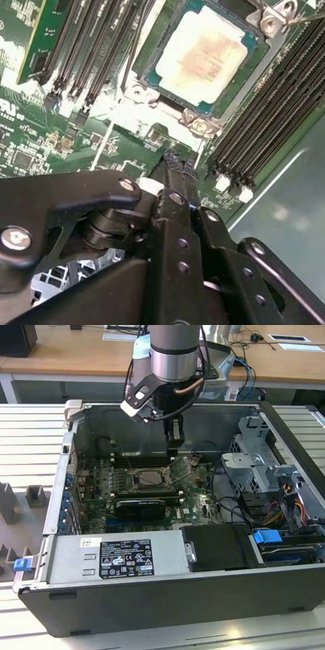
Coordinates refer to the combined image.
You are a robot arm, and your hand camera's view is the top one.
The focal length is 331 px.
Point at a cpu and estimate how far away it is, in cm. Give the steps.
Location: (206, 56)
Edge pixels: (170, 38), (233, 77)
Span in the image = sqrt((233 - 170)^2 + (77 - 38)^2) = 74 px
Actual span: about 4.4 cm
Distance from the camera = focal length * actual span / span in the image = 331 * 4.4 / 74 = 19.7 cm
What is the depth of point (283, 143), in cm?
22.5
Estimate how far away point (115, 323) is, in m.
0.065
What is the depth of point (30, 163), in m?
0.241
